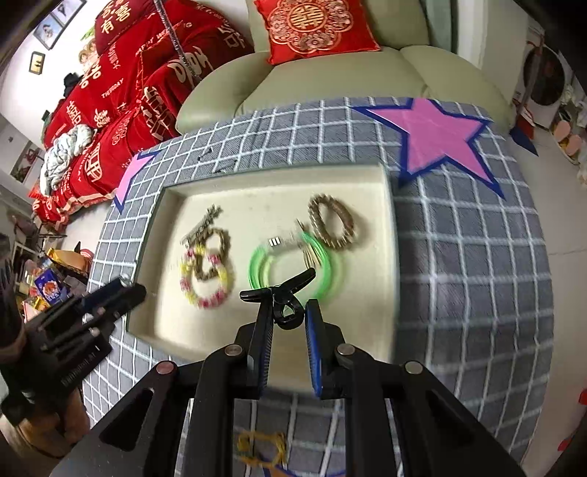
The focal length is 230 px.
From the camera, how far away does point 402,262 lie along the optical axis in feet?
0.63

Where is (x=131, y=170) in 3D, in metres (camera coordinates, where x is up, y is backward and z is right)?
(0.187, -0.410, -0.365)

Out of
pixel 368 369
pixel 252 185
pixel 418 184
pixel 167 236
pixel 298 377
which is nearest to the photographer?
pixel 368 369

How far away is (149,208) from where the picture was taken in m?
0.33

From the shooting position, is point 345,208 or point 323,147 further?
point 323,147

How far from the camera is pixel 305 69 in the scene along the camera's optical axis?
0.53m

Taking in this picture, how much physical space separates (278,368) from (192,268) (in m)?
0.15

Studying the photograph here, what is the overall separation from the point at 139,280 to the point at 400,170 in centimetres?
34.5

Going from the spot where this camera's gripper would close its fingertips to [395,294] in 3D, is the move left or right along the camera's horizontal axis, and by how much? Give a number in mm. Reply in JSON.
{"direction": "right", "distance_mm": 82}

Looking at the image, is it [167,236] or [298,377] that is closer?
[298,377]

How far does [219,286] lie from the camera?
23.2cm

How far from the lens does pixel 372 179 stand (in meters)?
0.22

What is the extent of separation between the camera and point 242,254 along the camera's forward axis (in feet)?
0.78

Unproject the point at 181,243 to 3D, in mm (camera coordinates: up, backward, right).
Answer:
(9, -270, -138)

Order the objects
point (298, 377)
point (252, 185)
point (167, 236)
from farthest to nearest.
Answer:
point (167, 236)
point (252, 185)
point (298, 377)

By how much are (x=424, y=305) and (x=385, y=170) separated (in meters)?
0.13

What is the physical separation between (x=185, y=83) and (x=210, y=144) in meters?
0.59

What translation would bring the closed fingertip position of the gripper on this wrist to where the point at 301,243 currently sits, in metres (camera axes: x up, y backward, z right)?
(0.044, -0.093, 0.012)

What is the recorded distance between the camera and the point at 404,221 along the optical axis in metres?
0.20

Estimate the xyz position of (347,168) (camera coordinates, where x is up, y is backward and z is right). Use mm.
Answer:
(83, -211, 60)

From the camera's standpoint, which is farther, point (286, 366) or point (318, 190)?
point (318, 190)

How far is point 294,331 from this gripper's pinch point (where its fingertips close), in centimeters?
7.7

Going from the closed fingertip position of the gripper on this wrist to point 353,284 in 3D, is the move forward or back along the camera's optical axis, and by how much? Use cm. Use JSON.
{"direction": "forward", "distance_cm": 6.8}

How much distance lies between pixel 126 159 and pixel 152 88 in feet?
1.62

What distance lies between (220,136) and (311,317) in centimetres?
35.1

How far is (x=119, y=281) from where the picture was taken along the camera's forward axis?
172 mm

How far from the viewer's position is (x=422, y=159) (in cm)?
22.0
